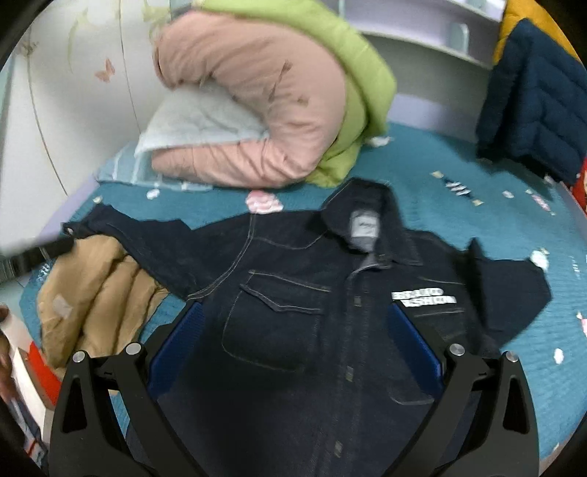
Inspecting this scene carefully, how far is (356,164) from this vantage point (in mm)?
567

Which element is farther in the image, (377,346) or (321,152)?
(321,152)

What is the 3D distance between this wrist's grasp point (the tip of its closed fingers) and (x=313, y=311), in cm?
17.6

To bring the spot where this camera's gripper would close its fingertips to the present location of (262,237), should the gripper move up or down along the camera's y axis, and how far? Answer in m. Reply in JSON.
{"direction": "up", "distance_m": 0.040}

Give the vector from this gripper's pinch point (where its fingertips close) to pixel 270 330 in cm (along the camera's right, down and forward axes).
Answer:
(-3.1, 8.2, 14.7)

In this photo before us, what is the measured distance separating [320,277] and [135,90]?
0.957m

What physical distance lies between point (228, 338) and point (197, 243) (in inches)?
6.85

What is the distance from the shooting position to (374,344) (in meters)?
0.259

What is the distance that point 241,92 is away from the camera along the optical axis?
1.253 feet

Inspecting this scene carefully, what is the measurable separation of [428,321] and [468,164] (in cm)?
66.3

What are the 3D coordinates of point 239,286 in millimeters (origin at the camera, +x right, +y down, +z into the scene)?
(-78, 67, 314)

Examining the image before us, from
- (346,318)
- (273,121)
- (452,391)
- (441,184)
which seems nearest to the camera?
(452,391)

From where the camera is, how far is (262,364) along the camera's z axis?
0.814 ft

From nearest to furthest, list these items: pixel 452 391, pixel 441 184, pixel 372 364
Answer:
pixel 452 391 → pixel 372 364 → pixel 441 184

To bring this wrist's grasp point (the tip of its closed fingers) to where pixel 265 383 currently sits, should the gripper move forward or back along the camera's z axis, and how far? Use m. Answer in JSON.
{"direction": "forward", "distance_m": 0.104}

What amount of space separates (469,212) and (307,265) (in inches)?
17.29

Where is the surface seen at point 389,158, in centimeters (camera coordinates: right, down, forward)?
(28.2, -23.9, 59.7)

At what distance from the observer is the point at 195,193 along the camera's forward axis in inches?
19.92

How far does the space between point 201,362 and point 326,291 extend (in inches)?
7.83

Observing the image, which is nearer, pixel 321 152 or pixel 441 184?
pixel 321 152

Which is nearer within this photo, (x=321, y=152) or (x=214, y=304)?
(x=214, y=304)

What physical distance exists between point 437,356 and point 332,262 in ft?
0.927

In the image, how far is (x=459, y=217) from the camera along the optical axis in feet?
1.379

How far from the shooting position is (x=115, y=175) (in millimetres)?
549

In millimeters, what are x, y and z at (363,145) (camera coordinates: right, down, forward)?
(220, -294, 646)

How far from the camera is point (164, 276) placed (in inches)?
10.74

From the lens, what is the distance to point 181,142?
44.4cm
